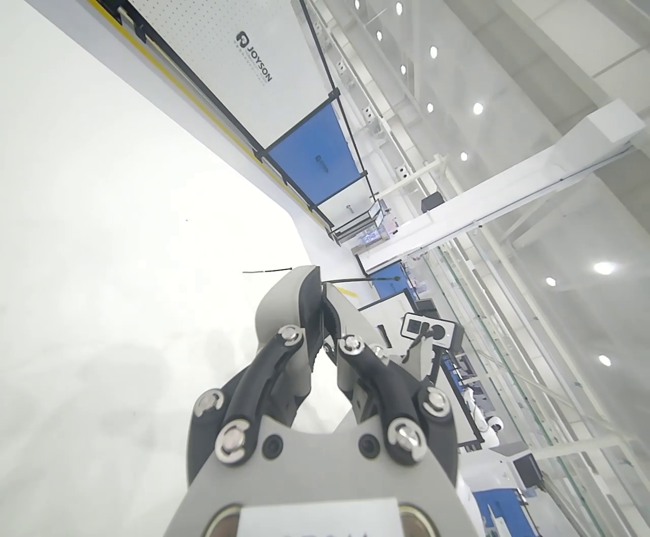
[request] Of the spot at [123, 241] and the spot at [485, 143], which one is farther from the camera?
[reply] The spot at [485, 143]
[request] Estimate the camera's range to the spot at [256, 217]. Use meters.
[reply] 0.51 m
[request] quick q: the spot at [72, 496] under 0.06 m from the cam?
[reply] No
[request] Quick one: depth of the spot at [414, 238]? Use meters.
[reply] 3.52 m
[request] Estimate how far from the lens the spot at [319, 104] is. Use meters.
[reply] 1.91 m
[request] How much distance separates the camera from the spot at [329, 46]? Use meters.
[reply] 4.74 m
